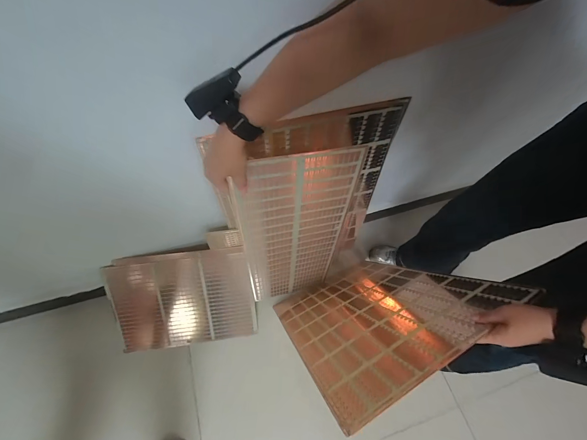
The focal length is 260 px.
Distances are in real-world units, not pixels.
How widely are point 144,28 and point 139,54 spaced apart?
5.3 centimetres

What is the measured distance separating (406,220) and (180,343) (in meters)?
1.021

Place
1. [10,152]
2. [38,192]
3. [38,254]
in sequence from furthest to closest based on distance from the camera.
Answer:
1. [38,254]
2. [38,192]
3. [10,152]

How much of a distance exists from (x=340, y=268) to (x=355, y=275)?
0.117m

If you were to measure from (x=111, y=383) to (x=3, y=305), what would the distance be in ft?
1.342

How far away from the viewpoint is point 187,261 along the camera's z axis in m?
0.827

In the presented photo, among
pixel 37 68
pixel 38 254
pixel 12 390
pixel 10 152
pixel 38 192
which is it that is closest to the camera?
pixel 37 68

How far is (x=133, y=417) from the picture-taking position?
87.0cm

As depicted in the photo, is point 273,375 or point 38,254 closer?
point 38,254

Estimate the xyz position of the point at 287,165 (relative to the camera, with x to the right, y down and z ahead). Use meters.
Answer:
(-0.011, -0.094, 0.452)

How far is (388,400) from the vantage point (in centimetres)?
37.1

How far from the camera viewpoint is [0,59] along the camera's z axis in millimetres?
426

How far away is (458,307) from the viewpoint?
50.9cm

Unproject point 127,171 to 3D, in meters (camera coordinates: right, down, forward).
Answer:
(-0.393, -0.115, 0.624)

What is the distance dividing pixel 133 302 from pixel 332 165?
0.772 m

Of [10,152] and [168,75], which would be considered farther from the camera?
[10,152]

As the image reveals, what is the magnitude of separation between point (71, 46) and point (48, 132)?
197 mm

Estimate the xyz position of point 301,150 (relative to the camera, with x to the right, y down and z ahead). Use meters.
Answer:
(0.017, -0.154, 0.578)

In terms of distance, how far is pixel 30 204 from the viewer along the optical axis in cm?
60.0

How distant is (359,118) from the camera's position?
559 mm

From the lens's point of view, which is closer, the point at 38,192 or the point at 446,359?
the point at 446,359

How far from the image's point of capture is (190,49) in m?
0.400

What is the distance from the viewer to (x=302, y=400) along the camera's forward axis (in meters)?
0.903
